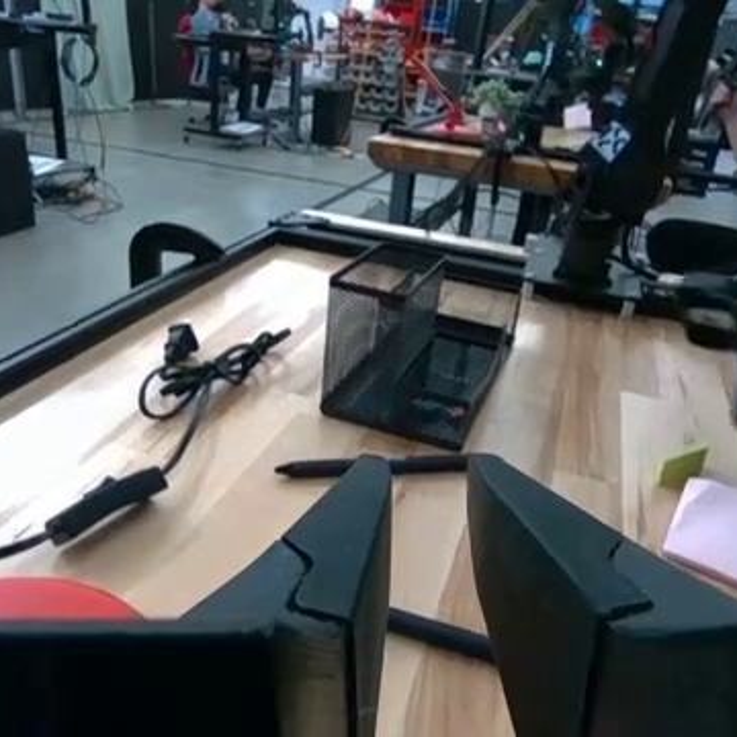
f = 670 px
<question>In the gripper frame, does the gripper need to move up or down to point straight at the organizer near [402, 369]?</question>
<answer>For pointing at the organizer near [402, 369], the required vertical shift in the end effector's frame is down.</answer>
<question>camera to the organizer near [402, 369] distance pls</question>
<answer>The organizer near [402, 369] lies at roughly 490 millimeters from the camera.</answer>
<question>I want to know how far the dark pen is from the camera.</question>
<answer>The depth of the dark pen is 409 millimeters.</answer>
